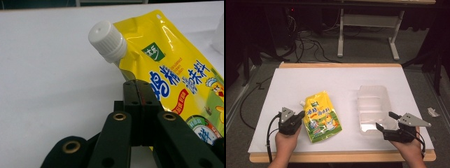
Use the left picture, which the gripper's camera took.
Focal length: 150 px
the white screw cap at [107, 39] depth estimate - 0.109 metres
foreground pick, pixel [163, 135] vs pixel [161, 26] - pixel [163, 135]
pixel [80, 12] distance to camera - 0.372 metres
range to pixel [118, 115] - 0.073 metres
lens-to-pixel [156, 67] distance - 0.134 metres
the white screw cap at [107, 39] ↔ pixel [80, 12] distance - 0.308 metres
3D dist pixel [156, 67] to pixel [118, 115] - 0.077 metres
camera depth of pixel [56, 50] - 0.262 metres
